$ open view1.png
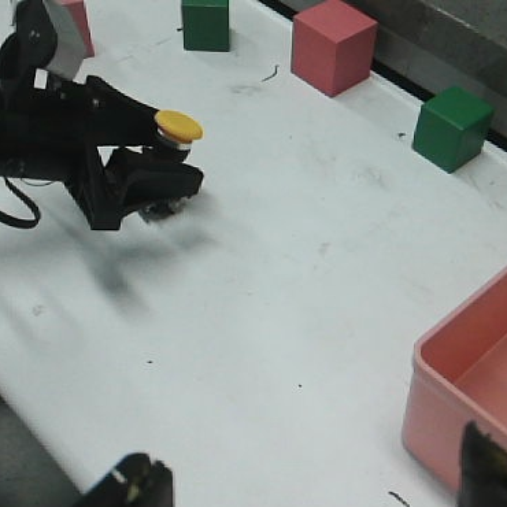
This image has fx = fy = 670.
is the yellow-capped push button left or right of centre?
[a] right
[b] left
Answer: b
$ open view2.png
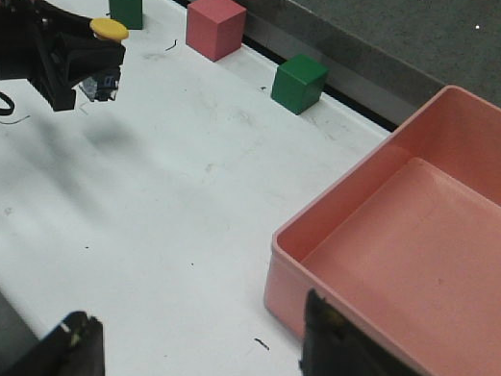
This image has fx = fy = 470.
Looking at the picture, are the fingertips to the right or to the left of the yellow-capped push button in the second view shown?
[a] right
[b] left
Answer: a
